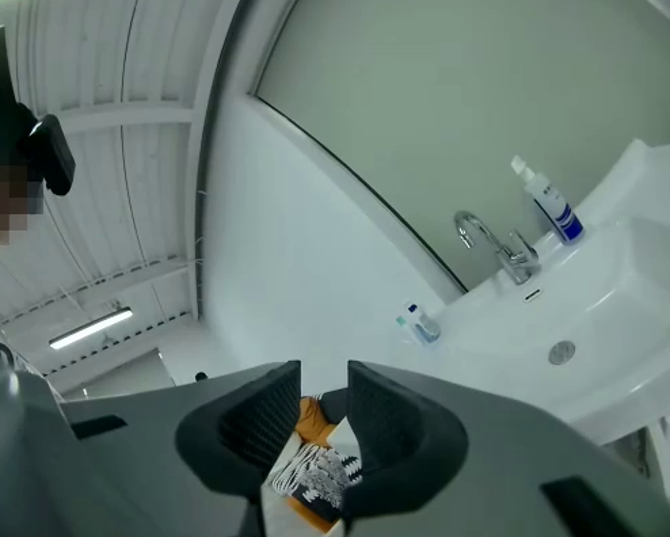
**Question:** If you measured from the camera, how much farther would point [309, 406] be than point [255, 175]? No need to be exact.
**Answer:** 24 centimetres

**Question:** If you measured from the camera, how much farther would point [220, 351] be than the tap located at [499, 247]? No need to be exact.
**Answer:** 279 centimetres

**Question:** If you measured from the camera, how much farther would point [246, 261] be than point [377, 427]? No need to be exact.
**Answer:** 138 centimetres

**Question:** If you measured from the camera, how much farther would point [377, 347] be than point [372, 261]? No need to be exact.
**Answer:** 13 centimetres

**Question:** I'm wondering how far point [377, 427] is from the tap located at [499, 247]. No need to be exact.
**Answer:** 56 centimetres

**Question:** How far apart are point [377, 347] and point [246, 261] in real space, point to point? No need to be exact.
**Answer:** 111 centimetres

